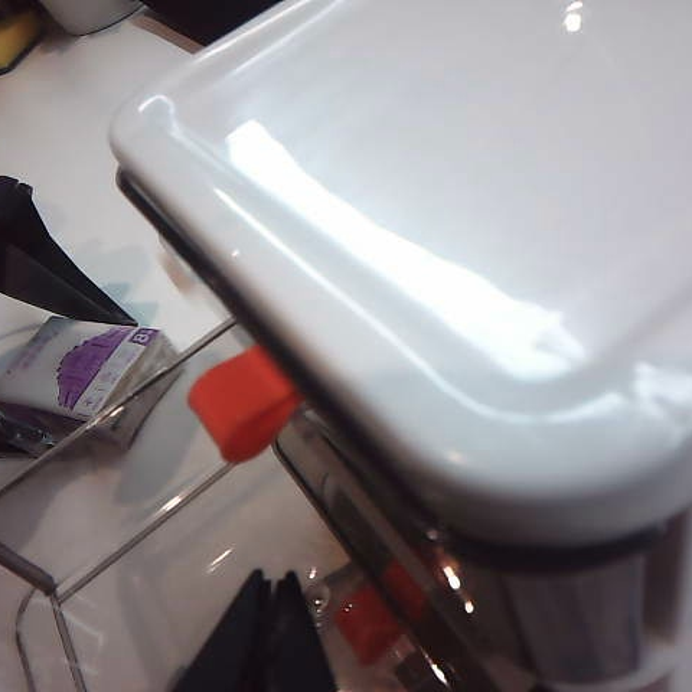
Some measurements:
(1) what depth is the open tray seen at (273,635) at
Solution: 8.9 cm or so.
